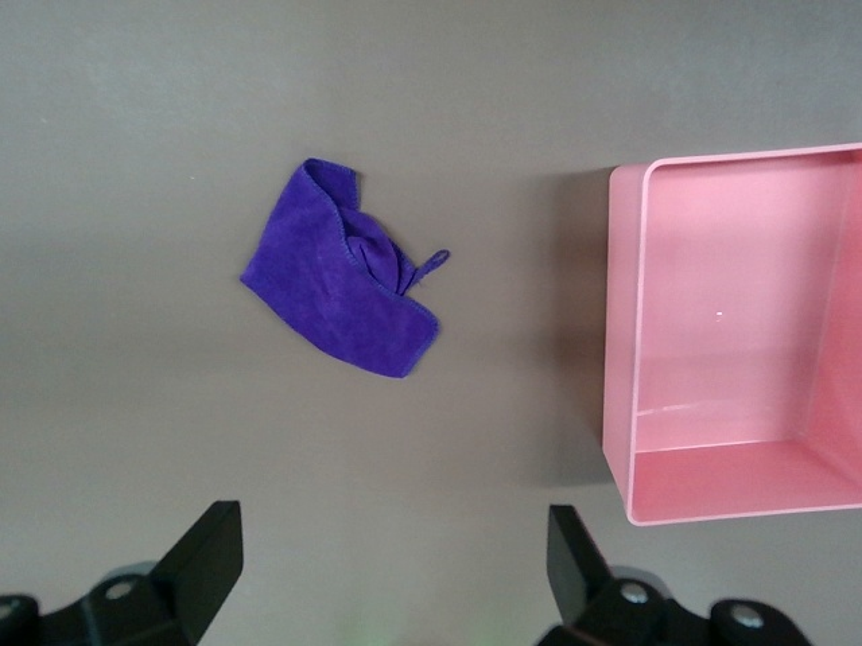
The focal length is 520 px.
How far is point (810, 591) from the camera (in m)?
0.64
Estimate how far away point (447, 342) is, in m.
0.52
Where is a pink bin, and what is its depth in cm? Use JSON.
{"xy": [734, 350], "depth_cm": 52.5}
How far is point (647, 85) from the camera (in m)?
0.45
